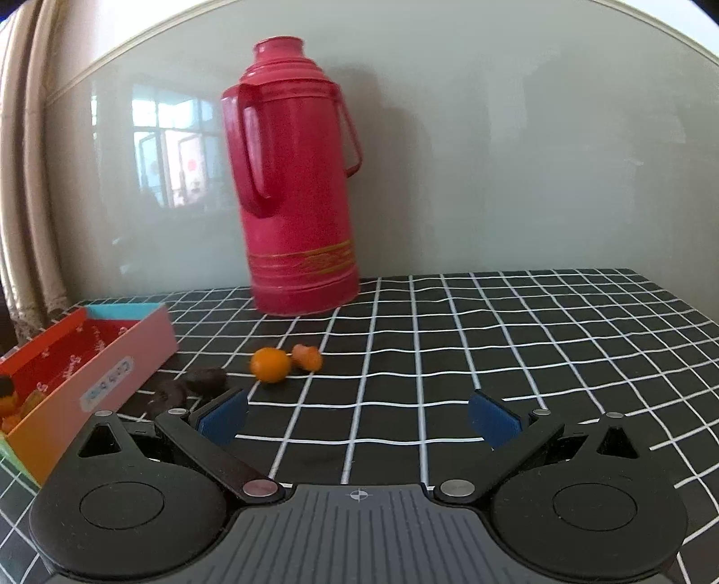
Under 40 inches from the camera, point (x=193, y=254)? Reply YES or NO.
YES
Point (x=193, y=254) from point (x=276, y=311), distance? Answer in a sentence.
Measured in 3D, the distance from point (x=193, y=254) to point (x=276, y=311) is 10.3 inches.
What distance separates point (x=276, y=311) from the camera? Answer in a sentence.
In this image, the depth of point (x=276, y=311) is roughly 16.2 inches.
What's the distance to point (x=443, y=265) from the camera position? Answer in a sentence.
The estimated depth of point (x=443, y=265) from the camera is 20.1 inches.
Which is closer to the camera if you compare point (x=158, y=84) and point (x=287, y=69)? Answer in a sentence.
In the comparison between point (x=158, y=84) and point (x=287, y=69), the closer to the camera is point (x=287, y=69).
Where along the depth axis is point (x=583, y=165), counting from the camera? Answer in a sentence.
The distance between the camera and point (x=583, y=165) comes out to 16.6 inches.
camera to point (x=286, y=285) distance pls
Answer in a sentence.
Point (x=286, y=285) sits 15.6 inches from the camera.
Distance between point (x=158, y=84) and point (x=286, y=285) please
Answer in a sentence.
The vector from point (x=158, y=84) to point (x=286, y=285) has a length of 19.0 inches.
